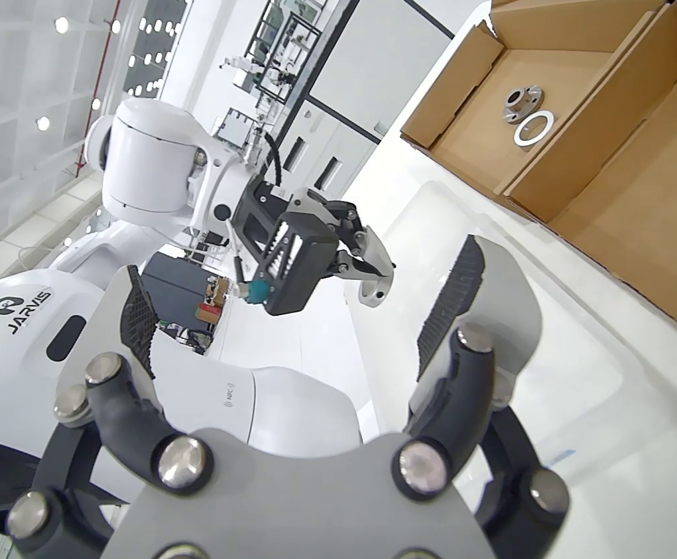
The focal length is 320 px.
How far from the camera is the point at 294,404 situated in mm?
492

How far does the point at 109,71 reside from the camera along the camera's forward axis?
189.41 inches

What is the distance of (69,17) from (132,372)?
6578 millimetres

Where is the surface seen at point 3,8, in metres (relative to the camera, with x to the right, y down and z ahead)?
(-4.011, -3.234, 2.813)

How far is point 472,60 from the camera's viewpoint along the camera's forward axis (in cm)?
51.8

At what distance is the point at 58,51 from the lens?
12.600ft

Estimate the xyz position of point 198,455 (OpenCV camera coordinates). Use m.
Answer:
(-0.025, 0.031, 0.057)

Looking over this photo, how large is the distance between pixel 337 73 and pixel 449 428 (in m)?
1.021

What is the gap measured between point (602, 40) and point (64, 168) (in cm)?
739.3

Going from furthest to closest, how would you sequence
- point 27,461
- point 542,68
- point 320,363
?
point 320,363 > point 542,68 > point 27,461

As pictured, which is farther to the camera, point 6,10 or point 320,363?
point 6,10

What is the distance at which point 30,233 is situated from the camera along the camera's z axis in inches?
185.71

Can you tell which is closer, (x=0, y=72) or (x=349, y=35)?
(x=349, y=35)

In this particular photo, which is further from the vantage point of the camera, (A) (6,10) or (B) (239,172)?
(A) (6,10)

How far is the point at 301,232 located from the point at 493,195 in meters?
0.268

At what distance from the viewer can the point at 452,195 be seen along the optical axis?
382 millimetres

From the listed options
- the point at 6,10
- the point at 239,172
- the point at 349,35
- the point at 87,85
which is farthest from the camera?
the point at 87,85

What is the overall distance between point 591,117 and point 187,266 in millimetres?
5484

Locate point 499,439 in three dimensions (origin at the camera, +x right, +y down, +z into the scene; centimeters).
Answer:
(3.8, 3.8, 8.1)

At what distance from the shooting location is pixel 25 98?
147.28 inches

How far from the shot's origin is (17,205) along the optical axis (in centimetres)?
449.9

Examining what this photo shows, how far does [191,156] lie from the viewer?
258 millimetres

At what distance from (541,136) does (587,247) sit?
15.8cm
